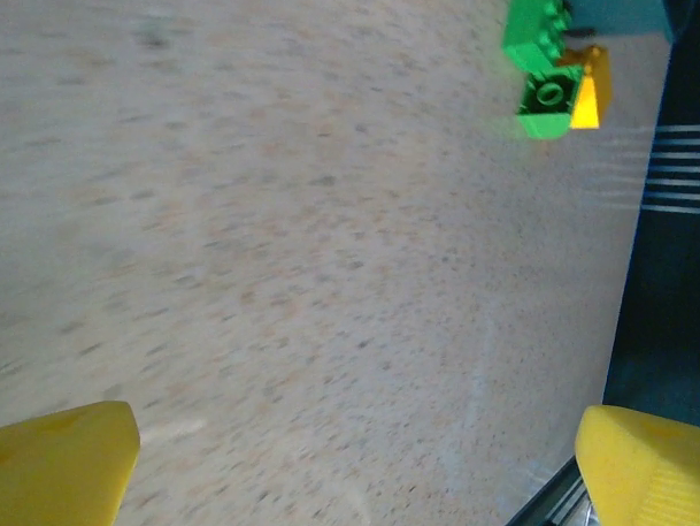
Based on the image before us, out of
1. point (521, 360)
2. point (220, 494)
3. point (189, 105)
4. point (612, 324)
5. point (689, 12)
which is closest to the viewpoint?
point (189, 105)

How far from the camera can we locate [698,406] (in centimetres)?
58.3

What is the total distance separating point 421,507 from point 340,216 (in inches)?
7.50

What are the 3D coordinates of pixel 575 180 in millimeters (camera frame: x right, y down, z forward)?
(189, -70, 374)

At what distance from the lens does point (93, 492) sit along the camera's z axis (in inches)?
3.17

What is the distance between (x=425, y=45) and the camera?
19.4 centimetres

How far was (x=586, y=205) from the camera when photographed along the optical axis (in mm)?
412

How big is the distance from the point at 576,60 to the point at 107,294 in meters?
0.289

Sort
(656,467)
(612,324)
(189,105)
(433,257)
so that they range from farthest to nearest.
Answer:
(612,324) > (433,257) > (189,105) > (656,467)

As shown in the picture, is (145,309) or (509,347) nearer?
(145,309)

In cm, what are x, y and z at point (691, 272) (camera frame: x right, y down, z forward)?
(45.8, 1.2, 59.4)

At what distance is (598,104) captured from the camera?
0.283 metres

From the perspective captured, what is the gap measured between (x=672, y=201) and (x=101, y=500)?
0.733m

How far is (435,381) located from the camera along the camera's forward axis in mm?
250

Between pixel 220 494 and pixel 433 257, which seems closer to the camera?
pixel 220 494

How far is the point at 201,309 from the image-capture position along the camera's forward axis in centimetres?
13.5

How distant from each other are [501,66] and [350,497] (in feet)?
0.779

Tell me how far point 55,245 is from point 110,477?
0.054 metres

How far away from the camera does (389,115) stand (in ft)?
0.602

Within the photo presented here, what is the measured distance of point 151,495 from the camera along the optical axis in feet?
0.433

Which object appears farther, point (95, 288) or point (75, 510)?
point (95, 288)

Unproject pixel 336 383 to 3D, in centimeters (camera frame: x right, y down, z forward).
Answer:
(-0.6, 5.0, 18.7)

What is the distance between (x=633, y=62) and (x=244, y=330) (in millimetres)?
498
